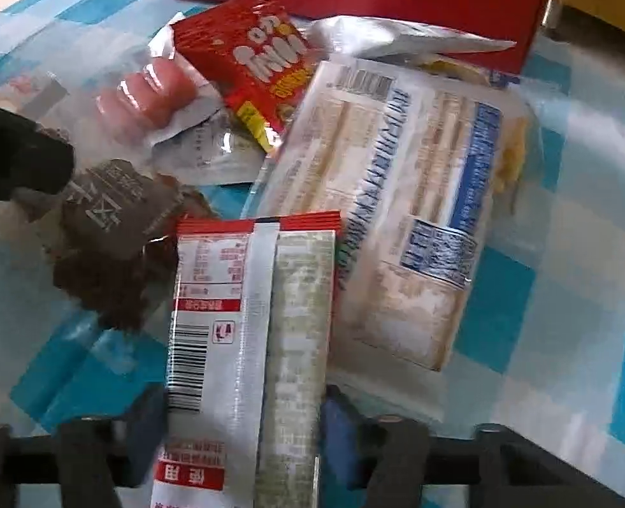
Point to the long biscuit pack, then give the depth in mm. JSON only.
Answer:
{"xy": [401, 212], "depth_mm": 149}

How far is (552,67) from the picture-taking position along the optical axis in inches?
12.24

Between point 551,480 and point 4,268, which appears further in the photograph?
point 4,268

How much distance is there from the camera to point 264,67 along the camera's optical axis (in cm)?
18.2

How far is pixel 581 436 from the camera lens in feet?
0.52

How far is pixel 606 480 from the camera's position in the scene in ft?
0.49

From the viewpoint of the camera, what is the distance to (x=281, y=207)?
15.0 cm

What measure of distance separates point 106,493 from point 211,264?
0.07 m

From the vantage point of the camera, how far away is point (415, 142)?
15.7cm

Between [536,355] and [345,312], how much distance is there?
9.4 centimetres

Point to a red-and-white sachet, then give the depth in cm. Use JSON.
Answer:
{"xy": [248, 352], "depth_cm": 12.0}

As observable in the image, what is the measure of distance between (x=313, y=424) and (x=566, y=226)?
17.5 centimetres

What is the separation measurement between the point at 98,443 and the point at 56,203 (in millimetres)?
93

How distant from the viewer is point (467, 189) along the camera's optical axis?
0.500ft

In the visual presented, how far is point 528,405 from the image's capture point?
0.546 feet

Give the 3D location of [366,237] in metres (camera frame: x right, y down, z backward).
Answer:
(0.017, -0.005, -0.147)

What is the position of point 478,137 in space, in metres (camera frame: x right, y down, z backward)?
(0.059, -0.041, -0.158)

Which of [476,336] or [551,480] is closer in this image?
[551,480]

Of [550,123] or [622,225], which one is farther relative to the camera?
[550,123]
